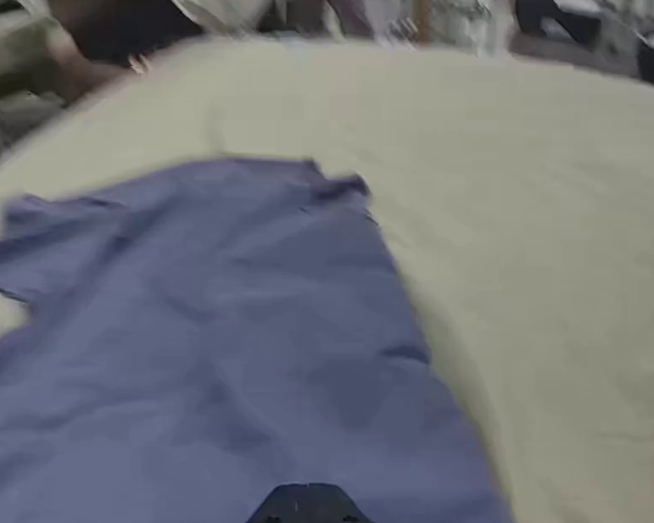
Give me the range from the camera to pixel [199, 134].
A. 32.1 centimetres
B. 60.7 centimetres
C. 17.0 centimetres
B

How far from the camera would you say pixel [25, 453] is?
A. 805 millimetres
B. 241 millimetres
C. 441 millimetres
B

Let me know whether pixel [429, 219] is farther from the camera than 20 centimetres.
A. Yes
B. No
A

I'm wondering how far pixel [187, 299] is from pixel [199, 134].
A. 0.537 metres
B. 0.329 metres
B

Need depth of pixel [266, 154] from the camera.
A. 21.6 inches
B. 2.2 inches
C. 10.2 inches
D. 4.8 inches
A

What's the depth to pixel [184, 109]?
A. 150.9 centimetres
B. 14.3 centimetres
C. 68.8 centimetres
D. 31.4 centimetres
C

